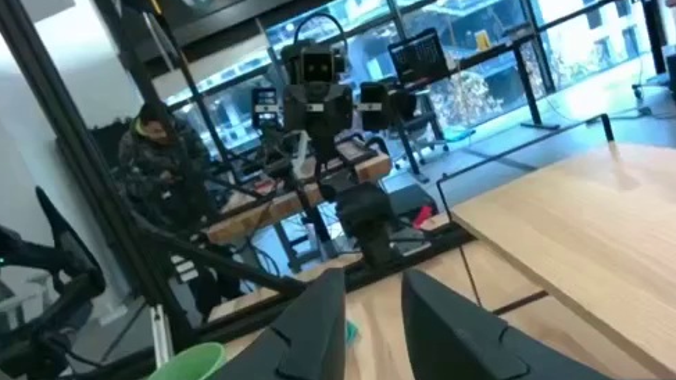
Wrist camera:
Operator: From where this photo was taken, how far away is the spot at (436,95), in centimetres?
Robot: 448.7 cm, roughly.
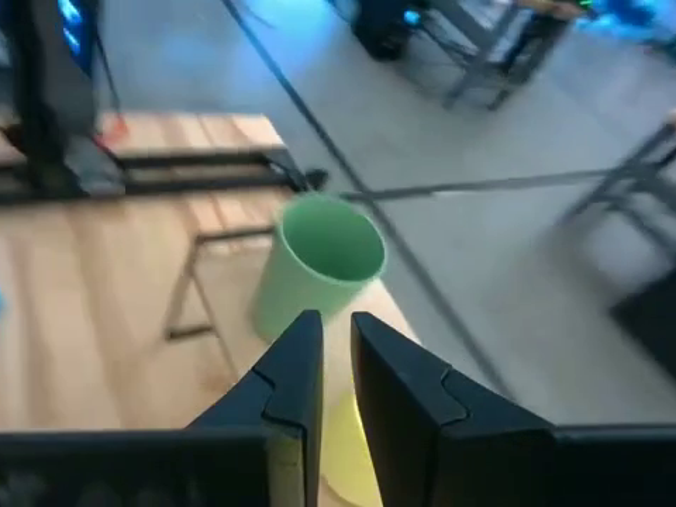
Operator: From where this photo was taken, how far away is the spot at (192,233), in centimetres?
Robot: 63.2 cm, roughly.
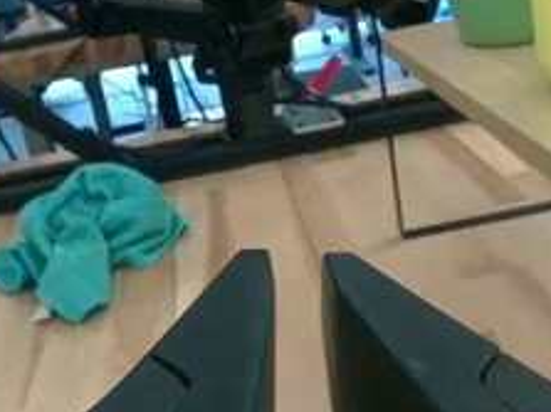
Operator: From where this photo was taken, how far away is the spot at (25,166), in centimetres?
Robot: 84.0 cm, roughly.
